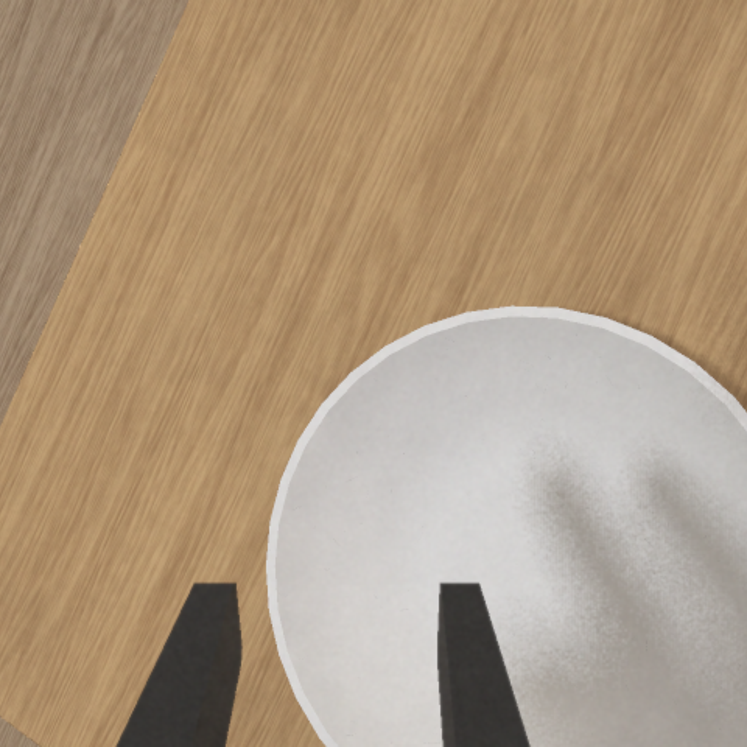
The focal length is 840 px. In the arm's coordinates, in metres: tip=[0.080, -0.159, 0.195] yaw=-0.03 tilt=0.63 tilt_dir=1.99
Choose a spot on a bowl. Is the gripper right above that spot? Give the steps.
Bowl: at (562, 533)
Where the gripper would land if lowered straight down: (539, 508)
Error right in the image ≈ 0.007 m
Error up in the image ≈ -0.008 m
Image right, in the arm's axes = (cos(yaw), sin(yaw)) = (cos(-0.03), sin(-0.03)) = (1.000, -0.030)
Image up, in the arm's axes = (-sin(yaw), cos(yaw)) = (0.030, 1.000)
Move = error right × image right + error up × image up = 0.007 × (1.000, -0.030) + (-0.008) × (0.030, 1.000) = (0.007, -0.008) m
New position = tip + move = (0.080, -0.159) + (0.007, -0.008) = (0.087, -0.167) m
Length of the move = √(0.007² + (-0.008)²) = 0.011 m
Lined up (within 0.02 m)? 0.011 < 0.02, so yes
